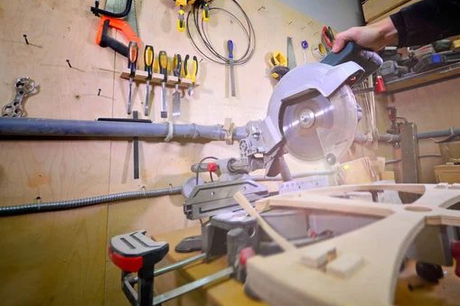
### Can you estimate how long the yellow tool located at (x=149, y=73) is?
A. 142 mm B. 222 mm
B

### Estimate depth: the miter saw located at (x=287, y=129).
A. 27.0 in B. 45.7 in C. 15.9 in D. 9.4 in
A

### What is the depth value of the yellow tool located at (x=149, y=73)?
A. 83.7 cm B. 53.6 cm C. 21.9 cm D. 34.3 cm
A

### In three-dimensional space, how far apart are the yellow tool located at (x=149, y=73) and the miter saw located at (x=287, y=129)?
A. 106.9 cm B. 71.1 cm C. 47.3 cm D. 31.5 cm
C

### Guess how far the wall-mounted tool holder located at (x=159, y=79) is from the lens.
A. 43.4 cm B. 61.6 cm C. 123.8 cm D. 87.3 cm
D

